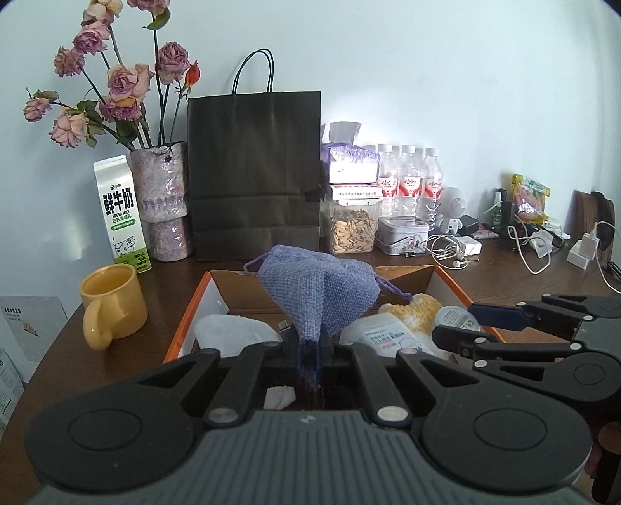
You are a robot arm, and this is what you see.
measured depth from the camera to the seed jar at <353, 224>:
22.7 in.
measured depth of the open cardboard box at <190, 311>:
11.5 in.
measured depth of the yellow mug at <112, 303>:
12.5 in.
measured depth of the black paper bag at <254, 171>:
20.5 in.
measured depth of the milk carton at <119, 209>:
17.7 in.
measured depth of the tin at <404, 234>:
23.1 in.
